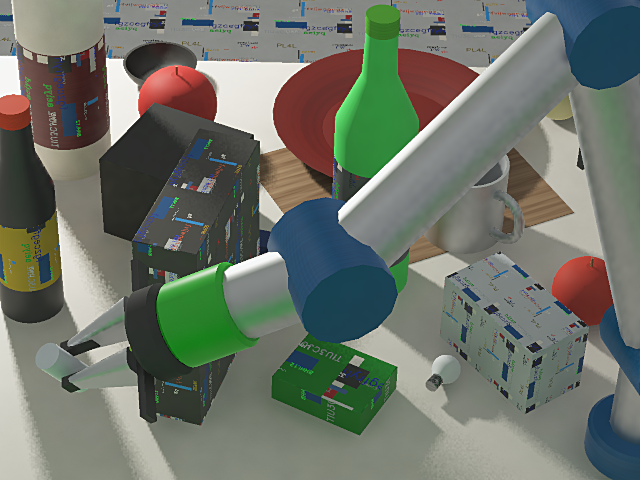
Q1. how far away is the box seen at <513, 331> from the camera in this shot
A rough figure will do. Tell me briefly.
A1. Close to 5 ft.

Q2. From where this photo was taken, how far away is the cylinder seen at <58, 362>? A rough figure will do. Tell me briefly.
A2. It's roughly 4 ft from the lens.

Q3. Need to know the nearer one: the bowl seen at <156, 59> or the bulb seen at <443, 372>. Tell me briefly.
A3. the bulb

